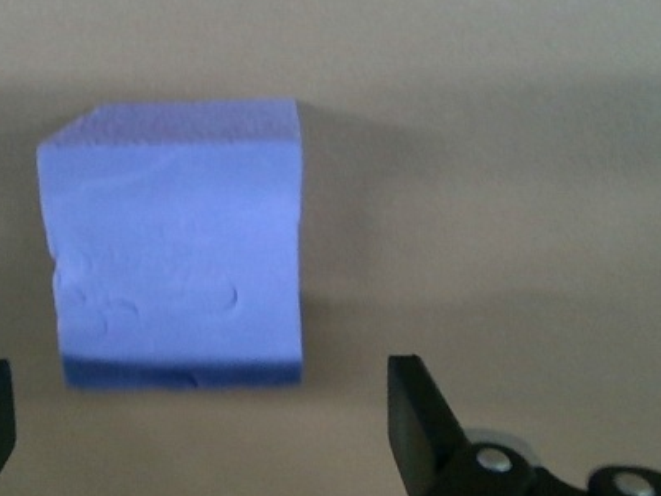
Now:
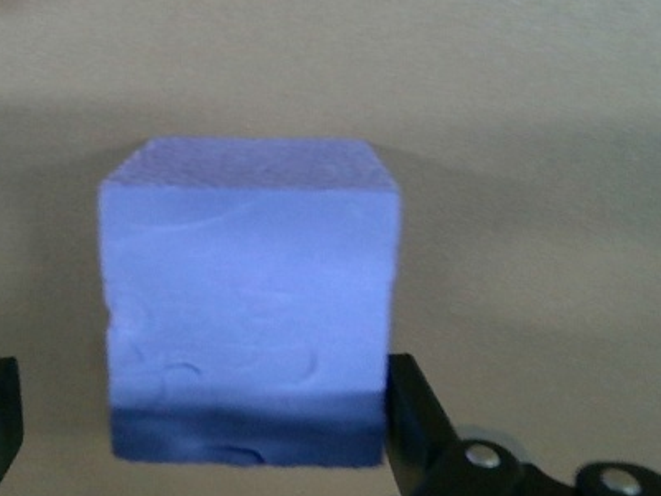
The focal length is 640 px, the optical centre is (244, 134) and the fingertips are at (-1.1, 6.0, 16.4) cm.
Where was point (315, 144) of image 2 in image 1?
[245, 104]
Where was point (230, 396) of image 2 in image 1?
[163, 329]
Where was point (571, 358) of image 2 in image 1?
[493, 290]
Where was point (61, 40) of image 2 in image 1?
[11, 18]
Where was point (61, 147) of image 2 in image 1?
[18, 117]
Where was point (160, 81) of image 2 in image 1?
[104, 53]
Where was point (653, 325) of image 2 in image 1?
[567, 258]
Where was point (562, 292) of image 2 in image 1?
[483, 231]
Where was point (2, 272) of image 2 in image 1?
out of view
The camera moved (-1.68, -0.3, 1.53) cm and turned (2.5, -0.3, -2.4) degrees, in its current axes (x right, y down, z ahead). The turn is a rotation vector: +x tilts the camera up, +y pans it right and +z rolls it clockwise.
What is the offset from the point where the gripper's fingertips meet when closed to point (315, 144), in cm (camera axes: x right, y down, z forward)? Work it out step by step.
Same point in image 1: (245, 104)
Lens distortion: small
Without the rotation = (245, 104) rotated by (-2.5, 0.3, 2.4) degrees = (249, 132)
Parallax in x = 249 - 315 = -66 px
Pixels from centre = 249 - 244 = 5 px
Depth = (focal length * move right - pixels from centre * move ahead) / parallax = (640 * (-1.68) - 5 * 1.53) / (-66) = (-1075.2 - 7.65) / (-66) = -1082.85 / (-66) = 16.4 cm
Right of the camera = (x - centre x) * depth / focal length = (315 - 244) * 16.4 / 640 = 1.8 cm
Down from the camera = (y - centre y) * depth / focal length = (144 - 134) * 16.4 / 640 = 0.3 cm
Offset = (right, down, depth) - fingertips = (1.8, 0.3, 16.4) - (-1.1, 6.0, 16.4) = (2.9, -5.7, 0.0) cm
Would closing now pinch that exact spot? no
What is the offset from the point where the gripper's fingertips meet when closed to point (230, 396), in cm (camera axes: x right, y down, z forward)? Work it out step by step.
Same point in image 1: (163, 329)
Lens distortion: small
Without the rotation = (163, 329) rotated by (-2.5, 0.3, 2.4) degrees = (156, 356)
Parallax in x = 156 - 230 = -74 px
Pixels from centre = 156 - 244 = -88 px
Depth = (focal length * move right - pixels from centre * move ahead) / parallax = (640 * (-1.68) - (-88) * 1.53) / (-74) = (-1075.2 - (-134.64)) / (-74) = -940.56 / (-74) = 12.7 cm
Right of the camera = (x - centre x) * depth / focal length = (230 - 244) * 12.7 / 640 = -0.3 cm
Down from the camera = (y - centre y) * depth / focal length = (396 - 134) * 12.7 / 640 = 5.2 cm
Offset = (right, down, depth) - fingertips = (-0.3, 5.2, 12.7) - (-1.1, 6.0, 16.4) = (0.8, -0.8, -3.7) cm
Would closing now pinch that exact spot? maybe
